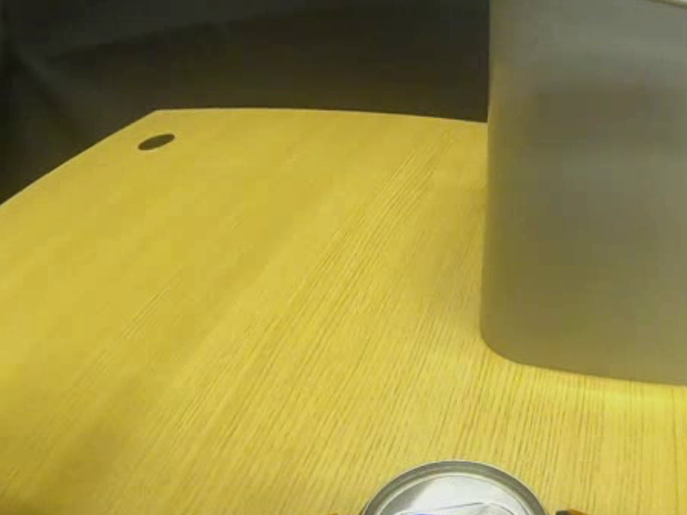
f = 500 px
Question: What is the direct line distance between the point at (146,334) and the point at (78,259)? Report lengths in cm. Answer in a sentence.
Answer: Going straight from the point at (146,334) to the point at (78,259) covers 15.8cm.

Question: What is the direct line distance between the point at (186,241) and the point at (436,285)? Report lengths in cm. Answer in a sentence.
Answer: Going straight from the point at (186,241) to the point at (436,285) covers 22.5cm.

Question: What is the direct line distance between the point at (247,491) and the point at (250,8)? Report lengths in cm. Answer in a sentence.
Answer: Going straight from the point at (247,491) to the point at (250,8) covers 68.0cm.

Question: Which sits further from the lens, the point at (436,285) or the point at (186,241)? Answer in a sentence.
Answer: Comparing the point at (186,241) with the point at (436,285), the object at greater depth is the point at (186,241).

